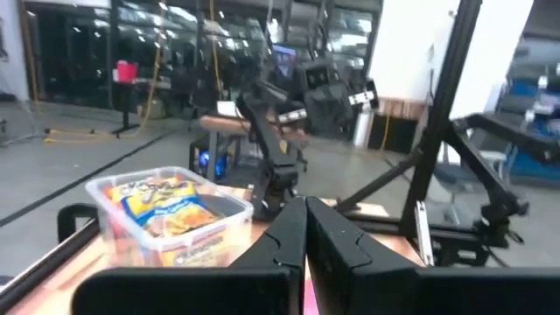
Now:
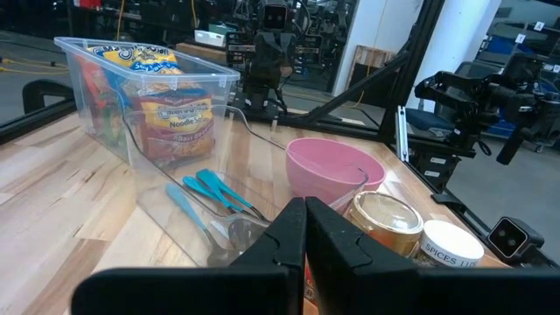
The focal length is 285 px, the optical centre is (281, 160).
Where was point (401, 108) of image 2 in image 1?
[420, 203]
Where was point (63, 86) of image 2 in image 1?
[92, 208]
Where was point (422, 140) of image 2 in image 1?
[447, 231]
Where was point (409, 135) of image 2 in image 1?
[432, 226]
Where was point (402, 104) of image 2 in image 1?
[421, 198]
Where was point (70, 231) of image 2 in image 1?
out of view
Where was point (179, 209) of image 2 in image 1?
out of view
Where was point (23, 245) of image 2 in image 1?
out of view
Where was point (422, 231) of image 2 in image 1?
out of view
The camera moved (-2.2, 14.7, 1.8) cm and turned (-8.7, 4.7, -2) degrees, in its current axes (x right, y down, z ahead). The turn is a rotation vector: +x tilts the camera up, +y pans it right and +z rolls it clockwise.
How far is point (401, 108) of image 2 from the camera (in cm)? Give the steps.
In image 1: (420, 203)
Lens distortion: small
Without the rotation = (420, 203) rotated by (8.7, -4.7, 2) degrees = (390, 163)
Parallax in y = 163 − 108 = 55 px
Pixels from centre = 163 − 160 = 3 px
Depth = (focal length × move down − pixels from centre × move ahead) ÷ parallax = (285 × 14.7 − 3 × 1.8) ÷ 55 = (4189.5 − 5.4) ÷ 55 = 4184.1 ÷ 55 = 76.1 cm
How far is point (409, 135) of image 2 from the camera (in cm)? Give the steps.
In image 1: (432, 226)
Lens distortion: small
Without the rotation = (432, 226) rotated by (8.7, -4.7, 2) degrees = (399, 184)
Parallax in y = 184 − 135 = 49 px
Pixels from centre = 184 − 160 = 24 px
Depth = (focal length × move down − pixels from centre × move ahead) ÷ parallax = (285 × 14.7 − 24 × 1.8) ÷ 49 = (4189.5 − 43.2) ÷ 49 = 4146.3 ÷ 49 = 84.6 cm
